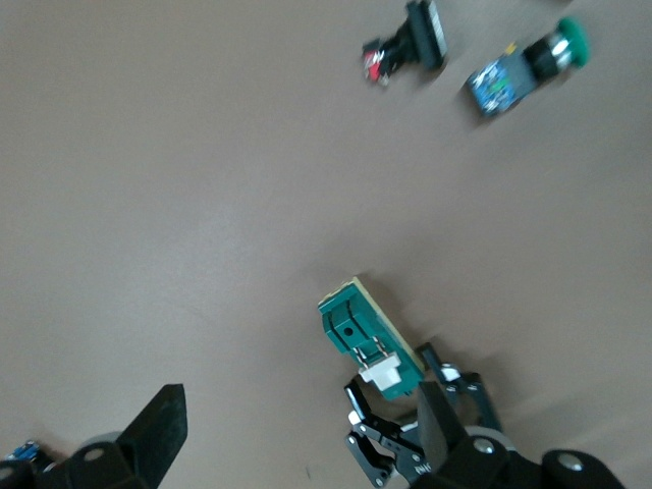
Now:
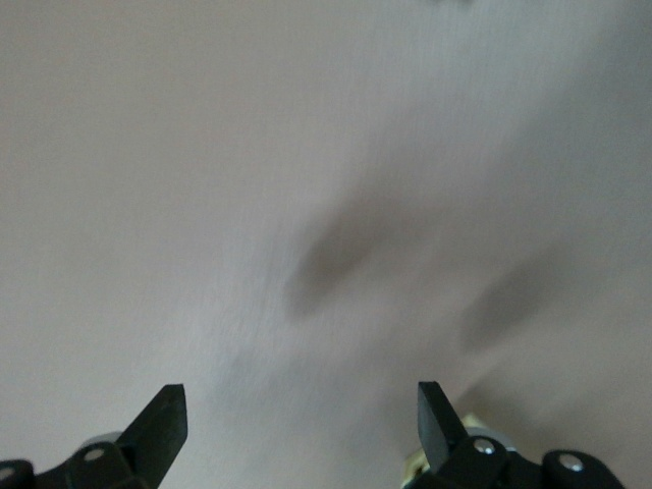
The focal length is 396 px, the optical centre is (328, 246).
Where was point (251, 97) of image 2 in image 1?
[280, 98]
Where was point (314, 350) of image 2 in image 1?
[287, 232]
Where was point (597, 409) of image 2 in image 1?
[411, 275]
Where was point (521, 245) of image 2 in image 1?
[391, 194]
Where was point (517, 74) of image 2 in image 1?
[400, 118]
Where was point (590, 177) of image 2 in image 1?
[422, 169]
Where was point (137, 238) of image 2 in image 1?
[201, 157]
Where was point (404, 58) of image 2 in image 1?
[355, 99]
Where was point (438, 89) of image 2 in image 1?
[367, 116]
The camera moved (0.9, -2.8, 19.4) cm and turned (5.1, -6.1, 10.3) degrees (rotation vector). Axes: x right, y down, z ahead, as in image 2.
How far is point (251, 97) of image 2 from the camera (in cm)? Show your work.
Match in image 1: (280, 98)
Lens distortion: small
Without the rotation = (280, 98) rotated by (-5.1, 6.1, -10.3) degrees = (301, 145)
Disparity in x = 301 − 251 = 50 px
Pixels from centre = 301 − 328 = -27 px
Depth = (focal length × move right − pixels from centre × move ahead) / disparity = (396 × 0.9 − (-27) × 19.4) / 50 = (356.4 − (-523.8)) / 50 = 880.2 / 50 = 17.6 cm
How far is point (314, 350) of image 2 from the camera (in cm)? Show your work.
Match in image 1: (287, 232)
Lens distortion: small
Without the rotation = (287, 232) rotated by (-5.1, 6.1, -10.3) degrees = (330, 271)
Disparity in y = 271 − 350 = -79 px
Pixels from centre = 271 − 246 = 25 px
Depth = (focal length × move down − pixels from centre × move ahead) / disparity = (396 × (-2.8) − 25 × 19.4) / (-79) = (-1108.8 − 485) / (-79) = -1593.8 / (-79) = 20.2 cm
